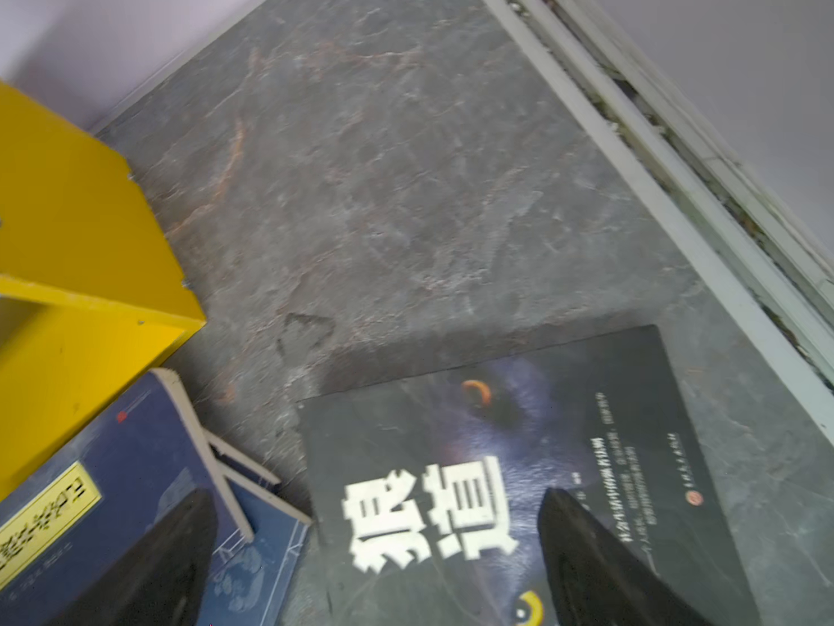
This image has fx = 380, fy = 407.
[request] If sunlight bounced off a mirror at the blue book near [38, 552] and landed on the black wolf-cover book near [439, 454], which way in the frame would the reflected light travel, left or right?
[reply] right
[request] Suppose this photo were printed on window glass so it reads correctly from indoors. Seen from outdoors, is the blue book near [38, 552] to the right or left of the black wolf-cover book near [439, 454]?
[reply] right
